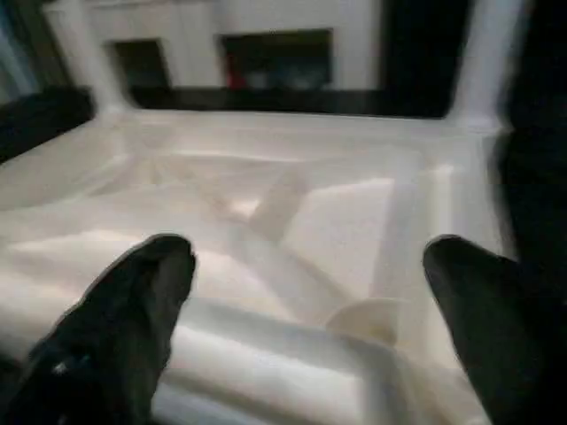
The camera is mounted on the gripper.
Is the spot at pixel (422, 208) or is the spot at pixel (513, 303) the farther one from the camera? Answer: Probably the spot at pixel (422, 208).
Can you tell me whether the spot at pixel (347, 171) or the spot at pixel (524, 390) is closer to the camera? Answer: The spot at pixel (524, 390) is nearer.
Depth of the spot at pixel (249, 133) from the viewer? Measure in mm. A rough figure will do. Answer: Approximately 432 millimeters.
